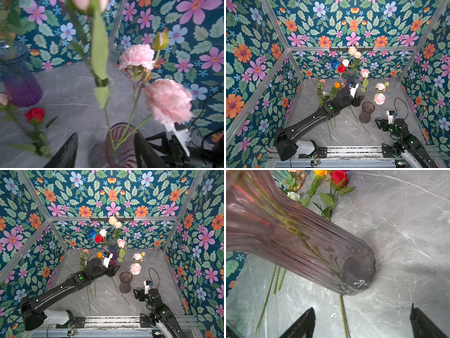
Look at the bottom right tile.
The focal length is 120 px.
Q1. Check: the grey marbled worktop at <442, 235> nearer than 7 cm to camera? Return a boolean.
A1. false

Q2. Check: the spot at pixel <264, 294> nearer than 90 cm to camera? Return a boolean.
A2. true

Q3. Check: the spot at pixel <405, 288> nearer than 8.3 cm to camera? Return a boolean.
A3. false

Q4. Check: the spot at pixel <337, 187> nearer than 86 cm to camera? Return a boolean.
A4. true

Q5. Check: the spot at pixel <238, 211> nearer than 4.2 cm to camera? Return a boolean.
A5. false

Q6. Check: the spot at pixel <343, 261> nearer than 7 cm to camera? Return a boolean.
A6. false

Q7. Is the spot at pixel <385, 209> at less than 20 cm from the camera? Return a boolean.
A7. false

Q8. Where along the depth axis is the spot at pixel <438, 179>, counting from the camera? A rough figure will do.
A8. 20 cm

